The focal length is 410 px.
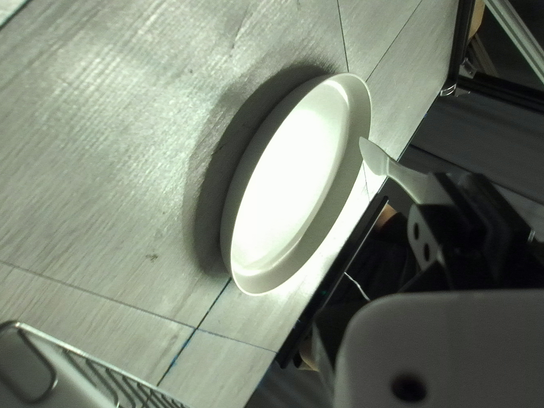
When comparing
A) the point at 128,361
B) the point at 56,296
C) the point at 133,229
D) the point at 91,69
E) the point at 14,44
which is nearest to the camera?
the point at 14,44

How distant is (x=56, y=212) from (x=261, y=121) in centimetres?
18.9

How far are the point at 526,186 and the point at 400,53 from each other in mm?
1464

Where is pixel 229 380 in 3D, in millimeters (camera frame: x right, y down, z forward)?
(-59, 251, 585)

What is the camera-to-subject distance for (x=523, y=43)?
0.628m

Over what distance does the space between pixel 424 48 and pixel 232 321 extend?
1.675ft

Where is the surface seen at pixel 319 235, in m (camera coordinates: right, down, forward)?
(0.066, 0.044, 0.558)

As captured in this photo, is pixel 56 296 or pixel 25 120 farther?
pixel 56 296

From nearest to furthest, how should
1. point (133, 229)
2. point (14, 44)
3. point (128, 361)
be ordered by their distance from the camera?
point (14, 44)
point (133, 229)
point (128, 361)

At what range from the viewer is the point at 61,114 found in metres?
0.220

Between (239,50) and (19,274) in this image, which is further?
(239,50)

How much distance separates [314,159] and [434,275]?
38.5cm

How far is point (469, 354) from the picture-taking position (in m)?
0.067

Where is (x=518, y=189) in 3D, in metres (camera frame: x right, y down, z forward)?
(1.078, -0.064, 1.729)

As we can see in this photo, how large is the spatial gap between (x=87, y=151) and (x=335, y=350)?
0.668 feet

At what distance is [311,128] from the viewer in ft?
1.457

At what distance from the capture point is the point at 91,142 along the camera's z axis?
0.792 feet

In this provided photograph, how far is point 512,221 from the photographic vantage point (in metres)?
0.119

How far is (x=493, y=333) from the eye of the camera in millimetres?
70

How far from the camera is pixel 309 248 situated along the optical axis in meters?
0.550

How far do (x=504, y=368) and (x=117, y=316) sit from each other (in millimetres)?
312

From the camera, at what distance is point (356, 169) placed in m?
0.547

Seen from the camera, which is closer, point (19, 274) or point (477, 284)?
point (477, 284)
